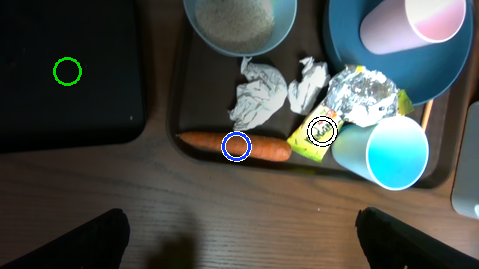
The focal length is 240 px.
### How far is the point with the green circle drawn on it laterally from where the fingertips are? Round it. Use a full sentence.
I need to move sideways to line up with the point with the green circle drawn on it, and the move is 19 cm to the left.

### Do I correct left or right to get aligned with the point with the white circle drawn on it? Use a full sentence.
Relative to the gripper, the point with the white circle drawn on it is on the right.

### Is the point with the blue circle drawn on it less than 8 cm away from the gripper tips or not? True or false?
false

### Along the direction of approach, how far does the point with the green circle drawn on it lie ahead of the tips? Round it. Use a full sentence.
The fingertips would draw level with the point with the green circle drawn on it after a forward move of 19 cm.

